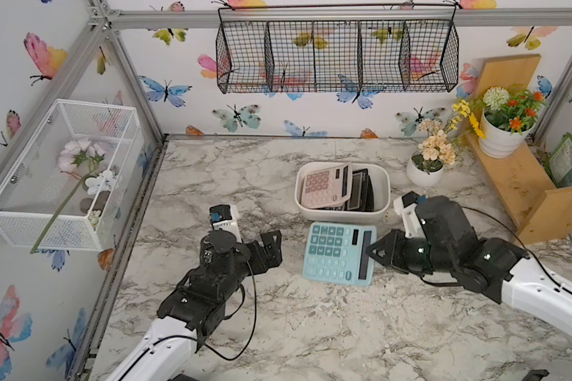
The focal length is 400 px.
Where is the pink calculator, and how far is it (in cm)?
(328, 186), 104.2 cm
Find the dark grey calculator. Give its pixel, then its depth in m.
(362, 195), 1.013 m
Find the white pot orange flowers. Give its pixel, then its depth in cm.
(507, 117), 100.5 cm
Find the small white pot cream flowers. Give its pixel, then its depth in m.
(427, 165), 1.090 m
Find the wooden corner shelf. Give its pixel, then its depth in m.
(524, 187), 1.027 m
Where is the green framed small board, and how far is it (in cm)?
(566, 157), 112.9 cm
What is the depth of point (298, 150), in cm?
121.0
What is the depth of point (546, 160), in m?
1.220
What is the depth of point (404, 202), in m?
0.752
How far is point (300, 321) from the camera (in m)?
0.877
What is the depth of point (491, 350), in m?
0.842
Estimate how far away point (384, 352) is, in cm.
83.8
